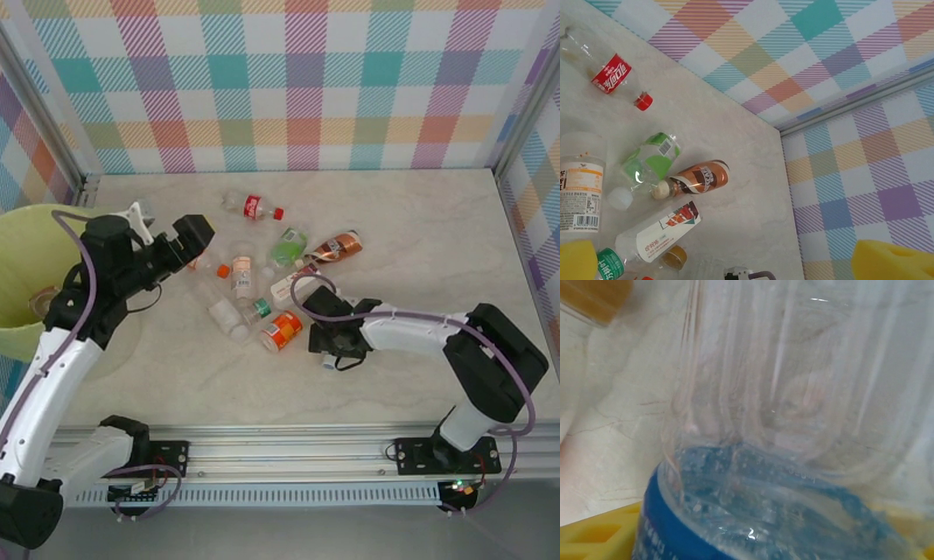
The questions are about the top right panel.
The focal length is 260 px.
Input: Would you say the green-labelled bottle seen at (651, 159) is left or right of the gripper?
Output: Should be left.
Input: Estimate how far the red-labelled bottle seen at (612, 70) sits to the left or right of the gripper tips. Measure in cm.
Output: 16.7 centimetres to the left or so.
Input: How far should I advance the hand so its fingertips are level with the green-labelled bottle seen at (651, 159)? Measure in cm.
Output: Approximately 28.1 centimetres.
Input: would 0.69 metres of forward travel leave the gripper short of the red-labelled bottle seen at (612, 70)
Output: Nope
